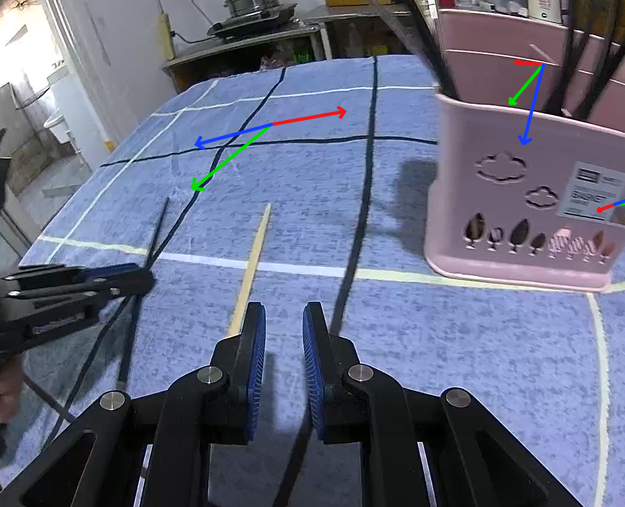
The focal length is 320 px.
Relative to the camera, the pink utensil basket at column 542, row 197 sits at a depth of 126 mm.
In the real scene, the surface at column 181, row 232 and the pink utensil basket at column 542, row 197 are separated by 263 mm, point to point.
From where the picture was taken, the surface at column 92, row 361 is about 181 mm away.
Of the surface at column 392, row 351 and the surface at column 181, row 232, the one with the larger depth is the surface at column 181, row 232.
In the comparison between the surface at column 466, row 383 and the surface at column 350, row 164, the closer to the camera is the surface at column 466, row 383.
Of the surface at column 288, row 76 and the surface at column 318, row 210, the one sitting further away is the surface at column 288, row 76.
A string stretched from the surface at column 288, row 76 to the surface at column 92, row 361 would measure 502 mm.
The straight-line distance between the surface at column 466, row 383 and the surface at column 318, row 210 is 162 mm.
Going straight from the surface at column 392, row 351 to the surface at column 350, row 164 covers 174 mm.
